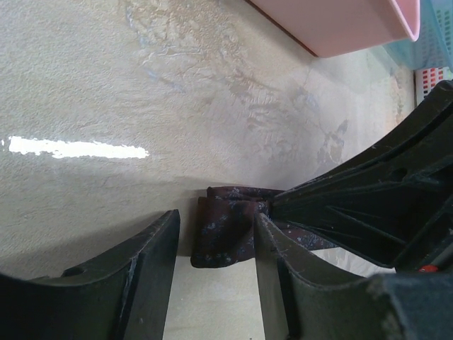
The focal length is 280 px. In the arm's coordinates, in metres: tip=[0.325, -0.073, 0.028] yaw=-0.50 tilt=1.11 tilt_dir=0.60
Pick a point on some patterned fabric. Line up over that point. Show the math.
Patterned fabric: pixel (227, 210)
Where the gripper would land: (206, 217)
Gap right in the picture ≈ 0.012 m
Gap up in the picture ≈ 0.003 m
Picture right, in the arm's axes = (cos(yaw), sin(yaw)) = (cos(-0.50), sin(-0.50)) = (0.878, -0.479)
Picture up, in the arm's axes = (-sin(yaw), cos(yaw)) = (0.479, 0.878)
Move = gap right · picture right + gap up · picture up = 0.012 · (0.878, -0.479) + 0.003 · (0.479, 0.878) = (0.012, -0.003) m
Goal = tip + move = (0.325, -0.073) + (0.012, -0.003) = (0.337, -0.076) m
Length of the move = √(0.012² + (-0.003)²) = 0.012 m
Lined up before the move (within 0.02 m)? 0.012 < 0.02, so yes
